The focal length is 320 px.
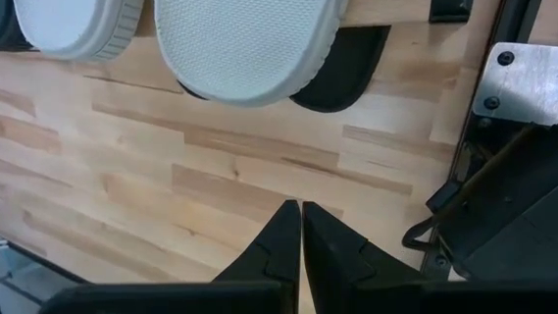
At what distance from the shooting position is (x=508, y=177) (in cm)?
13.1

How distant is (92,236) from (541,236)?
0.572m

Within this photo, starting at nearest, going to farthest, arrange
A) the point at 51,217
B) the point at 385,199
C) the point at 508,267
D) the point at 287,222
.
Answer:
the point at 287,222, the point at 508,267, the point at 385,199, the point at 51,217

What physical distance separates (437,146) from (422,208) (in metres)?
0.059

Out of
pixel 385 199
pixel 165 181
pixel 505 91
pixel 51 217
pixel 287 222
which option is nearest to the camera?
pixel 287 222

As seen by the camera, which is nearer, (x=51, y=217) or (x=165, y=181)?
(x=165, y=181)

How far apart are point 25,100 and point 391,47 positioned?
51.3 cm

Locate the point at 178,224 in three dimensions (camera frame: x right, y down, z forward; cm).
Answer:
(-13.2, 8.9, 42.1)

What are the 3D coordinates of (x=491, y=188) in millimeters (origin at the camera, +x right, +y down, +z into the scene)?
(91, 14, 136)

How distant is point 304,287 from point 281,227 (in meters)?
0.314

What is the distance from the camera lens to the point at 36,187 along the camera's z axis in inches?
21.20

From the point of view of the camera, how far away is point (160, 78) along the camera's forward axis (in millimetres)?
364

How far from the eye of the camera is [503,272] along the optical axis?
0.124 m

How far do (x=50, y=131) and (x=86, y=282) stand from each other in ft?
0.896

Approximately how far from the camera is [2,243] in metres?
0.652

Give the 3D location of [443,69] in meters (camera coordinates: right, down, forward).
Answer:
(0.131, -0.070, 0.254)

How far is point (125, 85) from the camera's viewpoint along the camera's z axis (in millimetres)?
388

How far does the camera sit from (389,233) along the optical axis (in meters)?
0.307

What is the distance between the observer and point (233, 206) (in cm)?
37.4

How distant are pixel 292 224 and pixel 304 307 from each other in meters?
0.332

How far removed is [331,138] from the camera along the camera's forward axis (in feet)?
1.005

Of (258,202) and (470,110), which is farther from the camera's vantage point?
(258,202)
